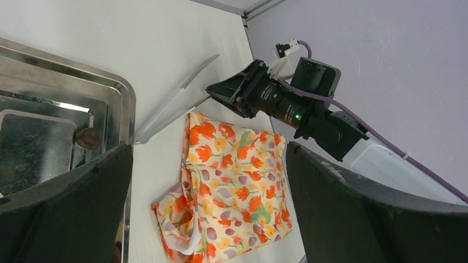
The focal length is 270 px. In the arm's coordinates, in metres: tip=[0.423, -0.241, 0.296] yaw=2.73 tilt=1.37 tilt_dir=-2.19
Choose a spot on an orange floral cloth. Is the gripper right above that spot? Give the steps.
Orange floral cloth: pixel (230, 193)
Spot straight below the gripper: (47, 193)
Offset right in the picture ≈ 0.333 m
Offset up in the picture ≈ 0.027 m
Picture right, in the arm's axes = (cos(yaw), sin(yaw)) = (cos(2.73), sin(2.73)) = (-0.916, 0.400)
Picture up, in the arm's axes = (-sin(yaw), cos(yaw)) = (-0.400, -0.916)
Move = offset right × picture right + offset up × picture up = 0.333 × (-0.916, 0.400) + 0.027 × (-0.400, -0.916) = (-0.316, 0.108) m
Target = tip + move = (0.423, -0.241) + (-0.316, 0.108) = (0.107, -0.133) m
Distance to move = √((-0.316)² + 0.108²) = 0.334 m
Lined up (within 0.02 m)? 0.334 ≥ 0.02, so no
